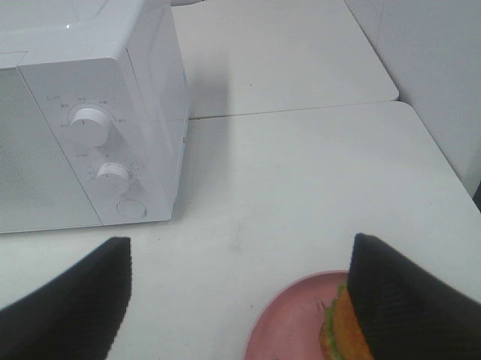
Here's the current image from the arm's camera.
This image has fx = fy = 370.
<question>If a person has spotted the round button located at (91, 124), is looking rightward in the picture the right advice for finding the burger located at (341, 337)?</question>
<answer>yes</answer>
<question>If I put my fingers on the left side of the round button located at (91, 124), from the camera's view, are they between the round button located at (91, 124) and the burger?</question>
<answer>no</answer>
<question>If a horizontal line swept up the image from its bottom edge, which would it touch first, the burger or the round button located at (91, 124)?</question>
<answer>the burger</answer>
